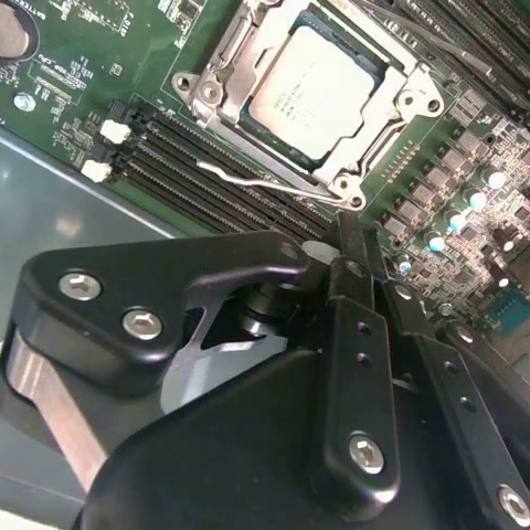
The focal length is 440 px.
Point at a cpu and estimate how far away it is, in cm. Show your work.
Location: (306, 89)
Edge pixels: (283, 142), (345, 51)
Apparent size = √((345 − 283)² + (142 − 51)²) = 110 px
Real size ≈ 4.5 cm
Depth = focal length × real size / apparent size = 440 × 4.5 / 110 = 18.0 cm
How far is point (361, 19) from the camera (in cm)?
17.8
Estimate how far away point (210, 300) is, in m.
0.09
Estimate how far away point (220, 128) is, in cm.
19.8
